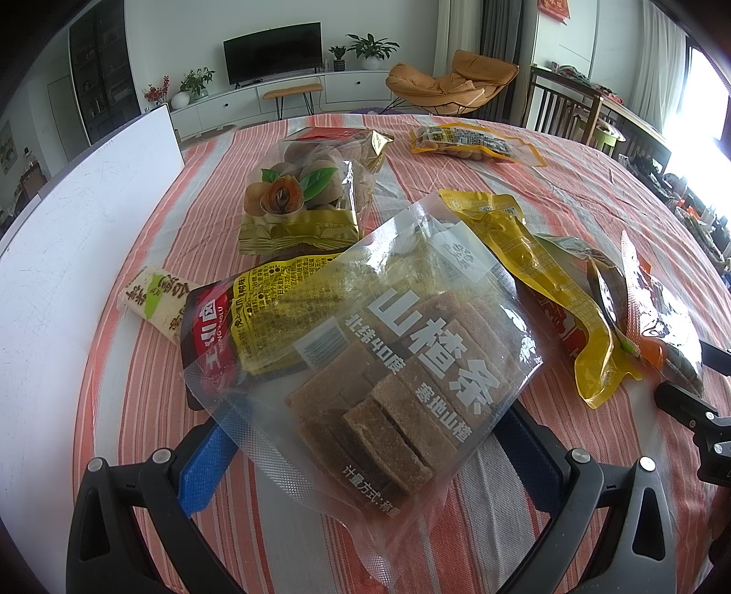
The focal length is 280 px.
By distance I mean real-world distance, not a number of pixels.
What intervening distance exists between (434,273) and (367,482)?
76 mm

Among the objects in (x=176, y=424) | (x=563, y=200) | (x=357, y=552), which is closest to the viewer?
(x=357, y=552)

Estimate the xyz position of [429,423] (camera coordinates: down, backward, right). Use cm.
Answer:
(3.1, -8.0, 1.6)

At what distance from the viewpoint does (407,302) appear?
0.10 m

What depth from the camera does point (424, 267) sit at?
0.347ft

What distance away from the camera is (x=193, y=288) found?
0.448 feet

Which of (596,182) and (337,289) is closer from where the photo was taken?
(337,289)

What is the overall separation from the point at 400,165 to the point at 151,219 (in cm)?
24.6

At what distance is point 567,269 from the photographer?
0.13 meters

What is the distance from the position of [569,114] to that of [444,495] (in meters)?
2.39

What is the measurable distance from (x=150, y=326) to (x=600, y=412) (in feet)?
0.83

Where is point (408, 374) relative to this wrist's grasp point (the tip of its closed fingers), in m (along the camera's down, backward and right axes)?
(-0.017, 0.045, 0.010)

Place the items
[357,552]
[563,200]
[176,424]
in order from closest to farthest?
[357,552] → [176,424] → [563,200]

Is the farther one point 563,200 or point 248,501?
point 563,200

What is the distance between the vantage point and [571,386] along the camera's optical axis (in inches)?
4.48

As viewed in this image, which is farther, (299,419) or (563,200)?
(563,200)

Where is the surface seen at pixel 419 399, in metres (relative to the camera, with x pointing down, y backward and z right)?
(0.024, -0.083, 0.013)

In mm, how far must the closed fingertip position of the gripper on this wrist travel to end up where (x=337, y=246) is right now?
72

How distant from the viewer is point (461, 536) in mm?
80

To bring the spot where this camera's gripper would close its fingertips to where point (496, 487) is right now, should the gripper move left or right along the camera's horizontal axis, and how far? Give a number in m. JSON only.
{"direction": "right", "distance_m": 0.048}

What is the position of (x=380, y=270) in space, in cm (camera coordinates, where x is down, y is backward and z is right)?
(-1.8, -10.3, 0.2)

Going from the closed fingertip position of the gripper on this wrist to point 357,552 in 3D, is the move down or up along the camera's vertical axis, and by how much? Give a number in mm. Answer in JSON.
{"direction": "down", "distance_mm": 50}

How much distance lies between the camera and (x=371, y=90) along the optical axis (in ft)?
6.22

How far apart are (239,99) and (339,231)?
2662 mm

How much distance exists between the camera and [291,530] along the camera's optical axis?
0.266 feet

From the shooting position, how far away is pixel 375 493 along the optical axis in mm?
72

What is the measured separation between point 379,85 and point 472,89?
1.19m
